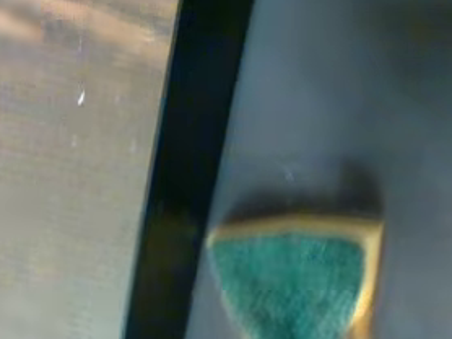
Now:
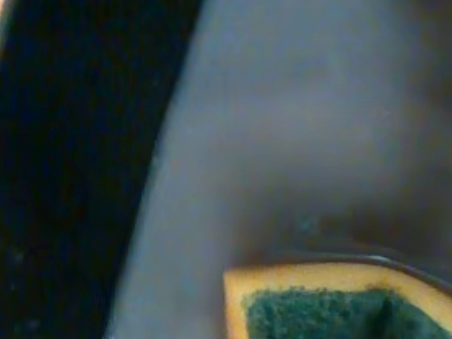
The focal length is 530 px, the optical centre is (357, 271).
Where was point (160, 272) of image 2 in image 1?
[242, 162]
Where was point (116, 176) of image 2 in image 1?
[217, 104]
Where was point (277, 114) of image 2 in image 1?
[305, 60]
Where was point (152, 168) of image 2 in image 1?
[233, 98]
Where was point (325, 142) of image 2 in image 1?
[336, 76]
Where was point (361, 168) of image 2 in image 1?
[358, 91]
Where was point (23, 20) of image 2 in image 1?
[183, 24]
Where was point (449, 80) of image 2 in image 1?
[409, 32]
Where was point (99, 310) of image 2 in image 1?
[210, 185]
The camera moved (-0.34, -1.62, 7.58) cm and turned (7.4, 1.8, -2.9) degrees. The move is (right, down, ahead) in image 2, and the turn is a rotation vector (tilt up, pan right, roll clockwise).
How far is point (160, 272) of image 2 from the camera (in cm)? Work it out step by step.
In image 1: (242, 162)
Lens distortion: small
Without the rotation = (242, 162) rotated by (-7.4, -1.8, 2.9) degrees = (231, 225)
Disparity in x = 231 − 160 = 71 px
Pixels from centre = 231 − 357 = -126 px
Depth = (focal length × move right − pixels from centre × move ahead) ÷ disparity = (530 × (-0.34) − (-126) × 7.58) ÷ 71 = (-180.2 − (-955.08)) ÷ 71 = 774.88 ÷ 71 = 10.9 cm
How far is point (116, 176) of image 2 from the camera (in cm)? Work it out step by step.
In image 1: (217, 104)
Lens distortion: small
Without the rotation = (217, 104) rotated by (-7.4, -1.8, 2.9) degrees = (211, 169)
Disparity in x = 211 − 116 = 95 px
Pixels from centre = 211 − 357 = -146 px
Depth = (focal length × move right − pixels from centre × move ahead) ÷ disparity = (530 × (-0.34) − (-146) × 7.58) ÷ 95 = (-180.2 − (-1106.68)) ÷ 95 = 926.48 ÷ 95 = 9.8 cm
